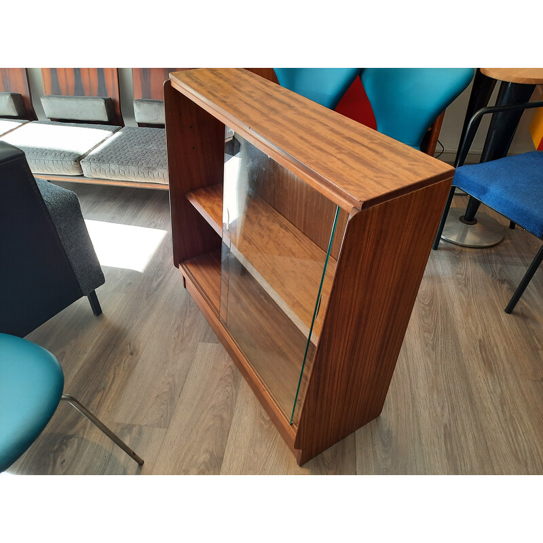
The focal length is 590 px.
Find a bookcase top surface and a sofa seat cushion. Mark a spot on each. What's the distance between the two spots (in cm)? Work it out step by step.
Bookcase top surface: at (312, 137), depth: about 152.2 cm
Sofa seat cushion: at (129, 157), depth: about 295.6 cm
Gap in the image plane: about 84.2 cm
Depth gap = 295.6 - 152.2 = 143.4 cm
Distance = sqrt(gap in the image plane^2 + depth gap^2) = sqrt(84.2^2 + 143.4^2) = 166.3 cm
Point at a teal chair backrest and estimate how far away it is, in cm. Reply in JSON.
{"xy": [412, 98], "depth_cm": 244.9}
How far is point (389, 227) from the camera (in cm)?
138.7
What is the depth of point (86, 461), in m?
1.923
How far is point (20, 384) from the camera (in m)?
1.600
